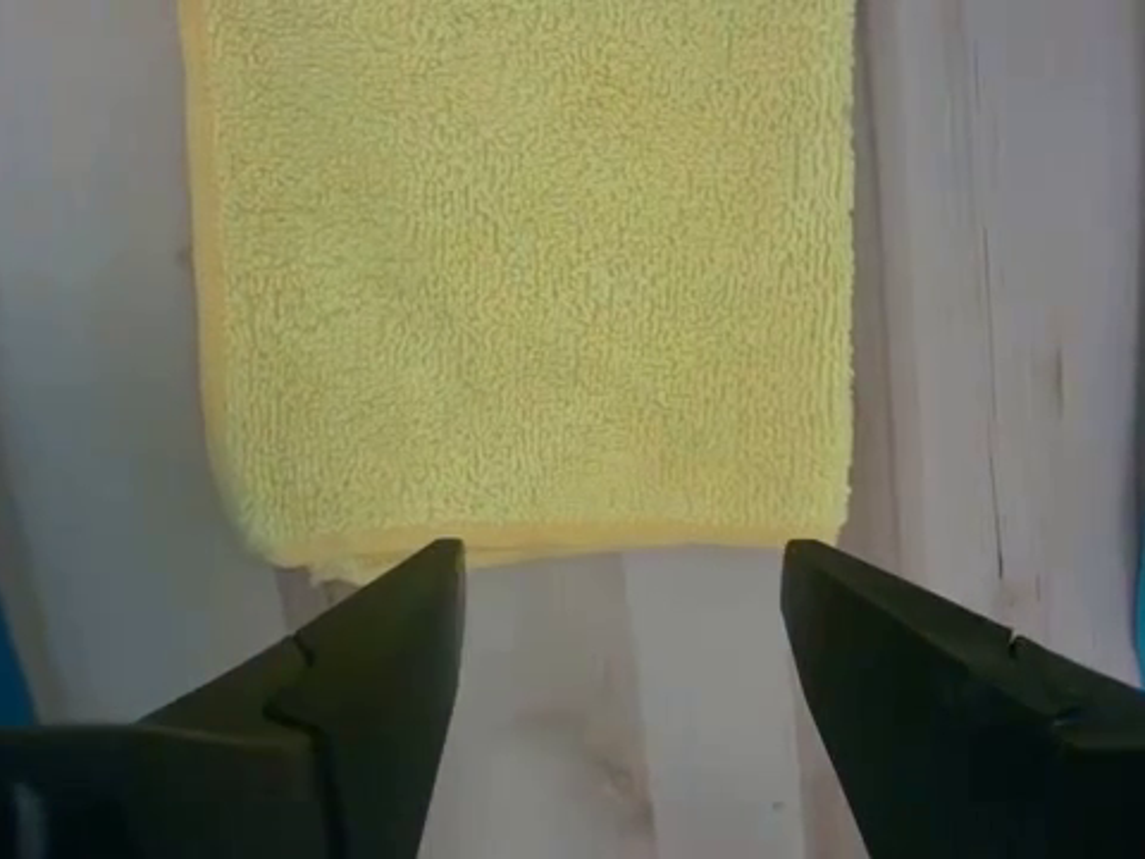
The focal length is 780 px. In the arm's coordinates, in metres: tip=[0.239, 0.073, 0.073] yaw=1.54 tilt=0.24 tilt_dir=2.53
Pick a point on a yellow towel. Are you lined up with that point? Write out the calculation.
Yellow towel: pixel (525, 182)
Spot straight below the gripper: (548, 454)
Offset right in the picture ≈ -0.006 m
Offset up in the picture ≈ 0.065 m
Picture right, in the arm's axes = (cos(yaw), sin(yaw)) = (cos(1.54), sin(1.54)) = (0.031, 1.000)
Picture up, in the arm's axes = (-sin(yaw), cos(yaw)) = (-1.000, 0.031)
Move = offset right × picture right + offset up × picture up = -0.006 × (0.031, 1.000) + 0.065 × (-1.000, 0.031) = (-0.065, -0.004) m
New position = tip + move = (0.239, 0.073) + (-0.065, -0.004) = (0.174, 0.069) m
Length of the move = √((-0.065)² + (-0.004)²) = 0.065 m
Lined up (within 0.02 m)? 0.065 ≥ 0.02, so no
